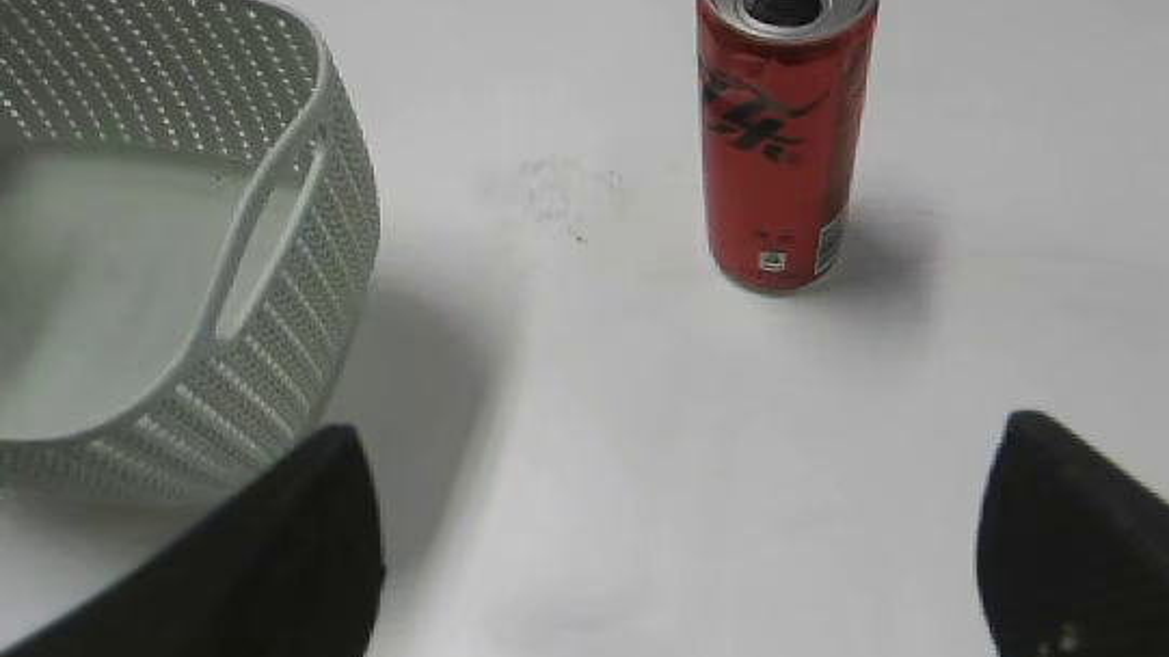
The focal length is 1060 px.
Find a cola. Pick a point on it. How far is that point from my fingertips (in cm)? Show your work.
Where the fingertips would meet: at (686, 509), depth ≈ 12.1 cm
Cola: at (783, 102), depth ≈ 30.7 cm
Ahead = object depth − fingertip depth = 30.7 − 12.1 = 18.6 cm
Right of the fingertips ≈ 2.6 cm
Down from the fingertips ≈ -7.9 cm
Straight-line distance = √(ahead² + right² + down²) = √(18.6² + 2.6² + (-7.9)²) = 20.4 cm
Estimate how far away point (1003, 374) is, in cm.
38.1
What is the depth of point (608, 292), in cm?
40.5
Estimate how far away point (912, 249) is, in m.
0.407
